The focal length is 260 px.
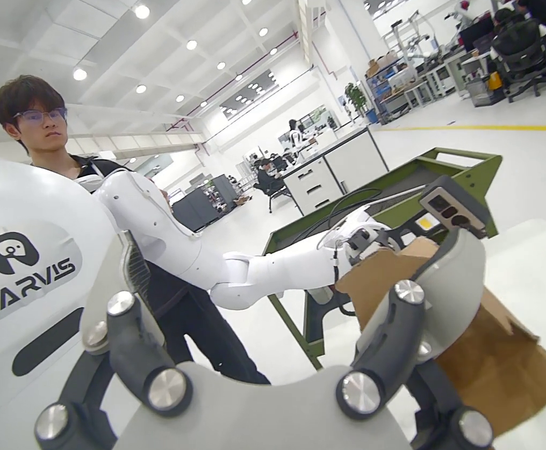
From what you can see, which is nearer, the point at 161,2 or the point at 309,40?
the point at 161,2

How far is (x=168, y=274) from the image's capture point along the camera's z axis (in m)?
0.809

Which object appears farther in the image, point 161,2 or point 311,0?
point 311,0

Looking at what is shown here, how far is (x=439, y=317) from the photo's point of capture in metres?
0.078

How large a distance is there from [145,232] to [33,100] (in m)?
0.689

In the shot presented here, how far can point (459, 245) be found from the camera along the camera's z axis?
0.279 ft

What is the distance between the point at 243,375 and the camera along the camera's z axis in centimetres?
99.7

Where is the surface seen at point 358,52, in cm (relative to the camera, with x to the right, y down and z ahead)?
(180.7, -369.0, 521.1)

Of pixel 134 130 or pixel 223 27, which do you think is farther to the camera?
pixel 134 130

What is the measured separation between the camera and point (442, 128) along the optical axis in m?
3.782

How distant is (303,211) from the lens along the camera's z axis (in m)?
1.802

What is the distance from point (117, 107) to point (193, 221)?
2945 millimetres

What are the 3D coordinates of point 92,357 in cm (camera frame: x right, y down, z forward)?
(-5.3, 3.9, 7.4)

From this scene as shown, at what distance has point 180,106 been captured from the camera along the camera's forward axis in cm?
610.7

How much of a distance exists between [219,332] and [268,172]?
3613 millimetres

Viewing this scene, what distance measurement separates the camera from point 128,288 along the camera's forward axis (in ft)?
0.292

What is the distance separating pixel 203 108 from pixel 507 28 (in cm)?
588.0

